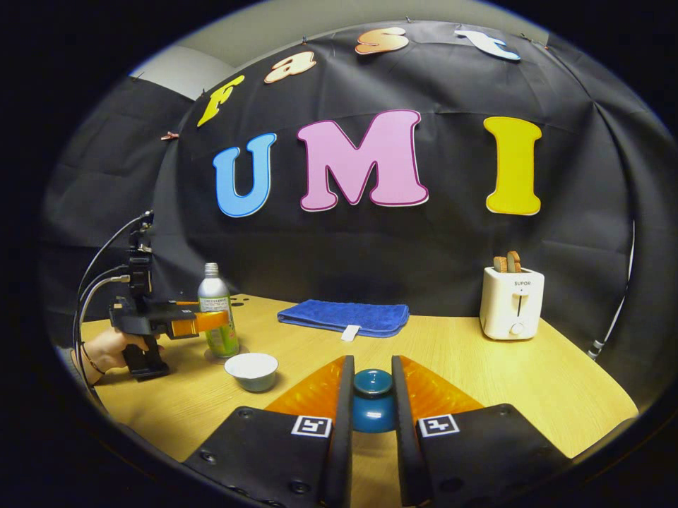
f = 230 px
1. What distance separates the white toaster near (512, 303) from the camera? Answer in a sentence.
It's 13.1 in away.
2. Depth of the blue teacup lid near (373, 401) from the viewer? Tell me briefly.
About 3.7 in from the camera.
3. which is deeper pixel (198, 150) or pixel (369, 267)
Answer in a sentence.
Pixel (198, 150) is the farther one.
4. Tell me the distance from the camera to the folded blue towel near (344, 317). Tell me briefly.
About 24.6 in from the camera.
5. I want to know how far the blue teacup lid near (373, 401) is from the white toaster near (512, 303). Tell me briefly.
Close to 15.6 in.
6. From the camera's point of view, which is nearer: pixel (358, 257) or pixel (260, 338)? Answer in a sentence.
Pixel (260, 338) is nearer the lens.
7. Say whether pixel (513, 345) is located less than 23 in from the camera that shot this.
yes
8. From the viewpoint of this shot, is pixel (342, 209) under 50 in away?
yes
